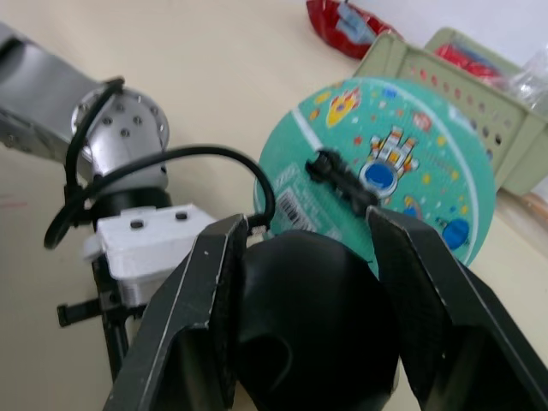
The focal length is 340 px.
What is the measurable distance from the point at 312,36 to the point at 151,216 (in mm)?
648

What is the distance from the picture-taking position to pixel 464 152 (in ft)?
0.626

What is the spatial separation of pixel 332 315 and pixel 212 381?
2.8 cm

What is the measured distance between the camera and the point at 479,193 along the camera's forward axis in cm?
19.5

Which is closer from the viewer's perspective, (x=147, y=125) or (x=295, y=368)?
(x=295, y=368)

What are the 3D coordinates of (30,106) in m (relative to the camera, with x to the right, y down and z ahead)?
(-0.141, -0.056, 0.191)

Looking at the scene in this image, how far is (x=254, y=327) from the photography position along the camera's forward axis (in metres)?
0.070

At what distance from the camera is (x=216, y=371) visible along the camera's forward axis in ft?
0.203

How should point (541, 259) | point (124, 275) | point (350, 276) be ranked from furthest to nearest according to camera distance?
point (541, 259) > point (124, 275) > point (350, 276)

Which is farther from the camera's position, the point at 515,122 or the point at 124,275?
the point at 515,122

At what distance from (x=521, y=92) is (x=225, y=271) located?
22.30 inches

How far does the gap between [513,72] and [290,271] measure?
661 millimetres

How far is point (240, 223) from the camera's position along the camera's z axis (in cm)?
9.2

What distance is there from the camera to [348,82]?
21.9 centimetres

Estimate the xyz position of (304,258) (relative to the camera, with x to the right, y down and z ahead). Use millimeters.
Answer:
(7, 13, 82)

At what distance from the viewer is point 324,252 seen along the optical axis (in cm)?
8.4

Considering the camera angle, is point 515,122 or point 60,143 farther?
point 515,122

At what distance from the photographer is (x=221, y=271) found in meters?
0.069

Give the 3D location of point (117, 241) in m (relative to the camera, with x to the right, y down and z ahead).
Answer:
(-0.068, 0.016, 0.146)

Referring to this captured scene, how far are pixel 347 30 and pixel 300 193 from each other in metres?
0.614

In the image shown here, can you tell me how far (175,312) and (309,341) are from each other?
0.091ft

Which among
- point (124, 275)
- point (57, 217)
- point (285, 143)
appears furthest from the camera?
point (285, 143)

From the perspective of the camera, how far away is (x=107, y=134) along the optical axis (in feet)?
0.659
